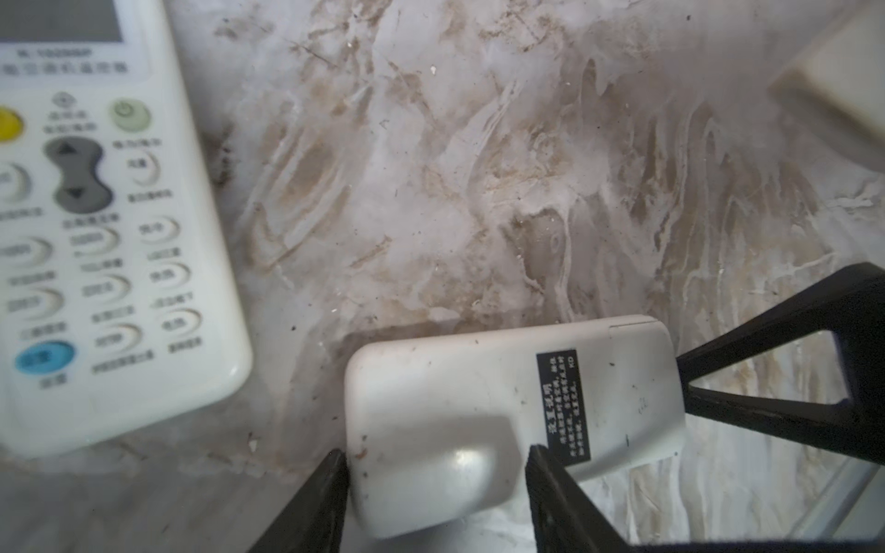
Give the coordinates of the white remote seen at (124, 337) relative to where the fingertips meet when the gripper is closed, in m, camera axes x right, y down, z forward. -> (-0.072, -0.041, -0.021)
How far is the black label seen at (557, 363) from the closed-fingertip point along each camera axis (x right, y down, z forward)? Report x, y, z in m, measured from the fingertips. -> (0.045, -0.026, 0.019)
